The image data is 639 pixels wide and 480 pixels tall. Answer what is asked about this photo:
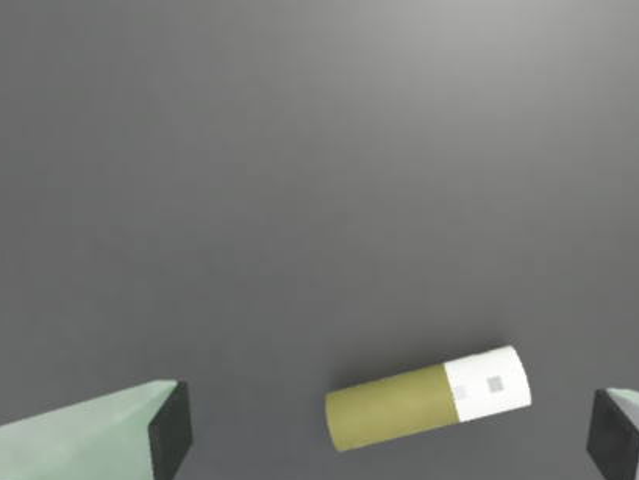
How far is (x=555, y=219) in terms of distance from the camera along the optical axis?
0.167 metres

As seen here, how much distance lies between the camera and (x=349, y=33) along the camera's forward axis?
16.0 centimetres

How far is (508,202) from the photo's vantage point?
16.7 cm

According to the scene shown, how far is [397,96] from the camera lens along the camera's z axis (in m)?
0.163

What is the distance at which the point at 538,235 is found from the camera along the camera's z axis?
169mm

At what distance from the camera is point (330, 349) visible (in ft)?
0.611

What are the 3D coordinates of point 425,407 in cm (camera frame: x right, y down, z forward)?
(3.7, 5.7, 16.6)

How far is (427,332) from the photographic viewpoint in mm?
181

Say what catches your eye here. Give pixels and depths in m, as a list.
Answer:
- battery [427, 399]: 0.166 m

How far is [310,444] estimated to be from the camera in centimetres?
19.7

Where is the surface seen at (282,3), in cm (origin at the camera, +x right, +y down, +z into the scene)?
(-1.1, -7.5, 16.0)
